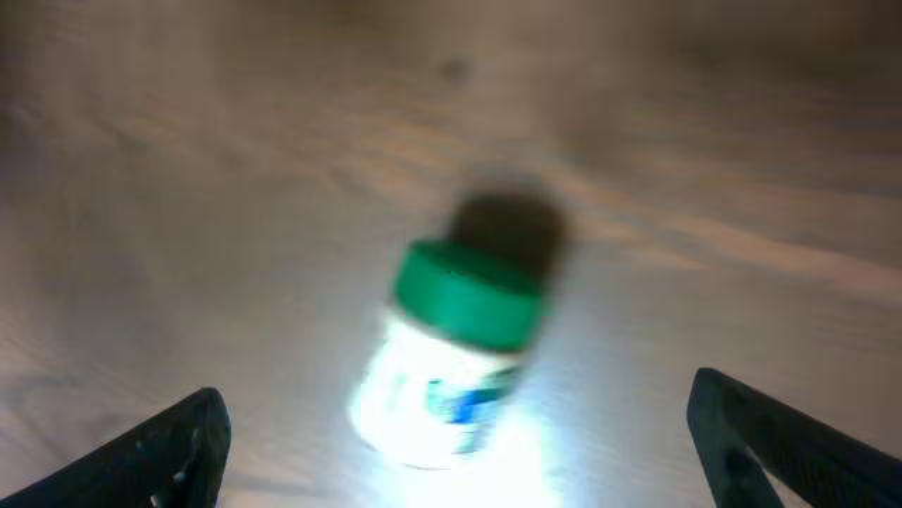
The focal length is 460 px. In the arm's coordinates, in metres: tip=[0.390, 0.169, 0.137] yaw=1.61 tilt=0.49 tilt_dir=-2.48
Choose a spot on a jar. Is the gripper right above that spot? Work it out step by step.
Jar: at (465, 305)
Where the gripper would land: (519, 329)
Error right in the image ≈ -0.020 m
Error up in the image ≈ 0.011 m
Image right, in the arm's axes = (cos(yaw), sin(yaw)) = (cos(1.61), sin(1.61)) = (-0.039, 0.999)
Image up, in the arm's axes = (-sin(yaw), cos(yaw)) = (-0.999, -0.039)
Move = error right × image right + error up × image up = -0.020 × (-0.039, 0.999) + 0.011 × (-0.999, -0.039) = (-0.010, -0.020) m
New position = tip + move = (0.390, 0.169) + (-0.010, -0.020) = (0.380, 0.149) m
Length of the move = √((-0.010)² + (-0.020)²) = 0.022 m
Lined up (within 0.02 m)? 0.022 ≥ 0.02, so no
